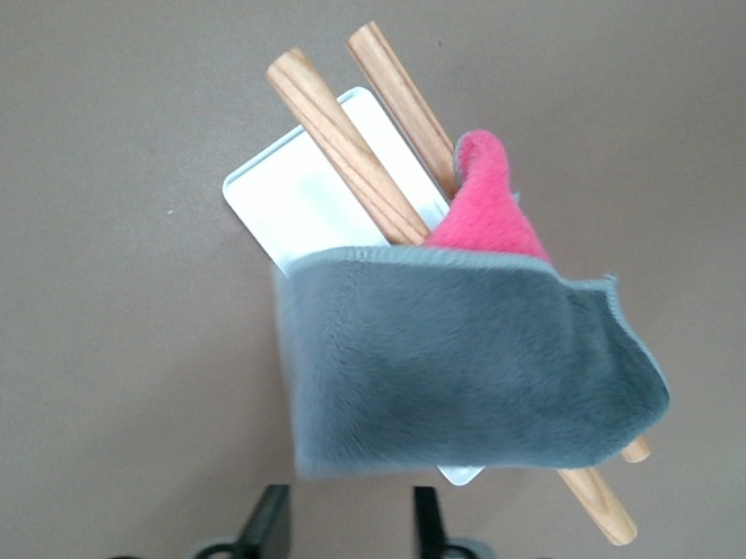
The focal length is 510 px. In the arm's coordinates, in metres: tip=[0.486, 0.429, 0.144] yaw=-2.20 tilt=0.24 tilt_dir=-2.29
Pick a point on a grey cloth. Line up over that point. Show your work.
Grey cloth: at (426, 355)
Where the gripper would land: (307, 398)
Offset right in the image ~ 0.023 m
Offset up in the image ~ 0.051 m
Image right, in the arm's axes = (cos(yaw), sin(yaw)) = (cos(-2.20), sin(-2.20)) = (-0.589, -0.808)
Image up, in the arm's axes = (-sin(yaw), cos(yaw)) = (0.808, -0.589)
Move = offset right * image right + offset up * image up = 0.023 * (-0.589, -0.808) + 0.051 * (0.808, -0.589) = (0.028, -0.049) m
Goal = tip + move = (0.486, 0.429) + (0.028, -0.049) = (0.514, 0.380) m
Distance to move = sqrt(0.028**2 + (-0.049)**2) = 0.056 m
Lined up before the move (within 0.02 m)? 0.056 >= 0.02, so no
